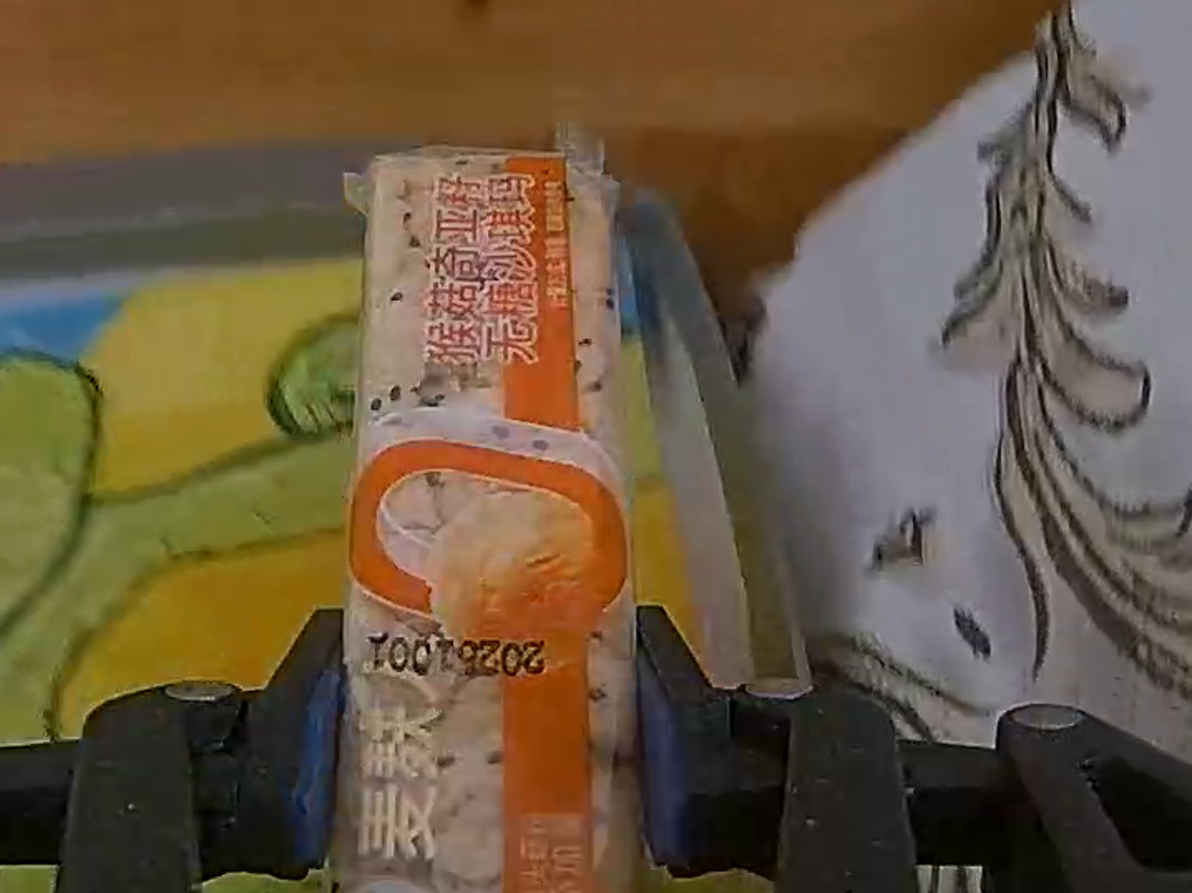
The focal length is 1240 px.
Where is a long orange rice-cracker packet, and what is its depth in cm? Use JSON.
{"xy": [488, 810], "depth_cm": 11.2}
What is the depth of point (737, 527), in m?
0.19
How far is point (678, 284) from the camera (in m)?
0.27
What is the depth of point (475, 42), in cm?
29.8
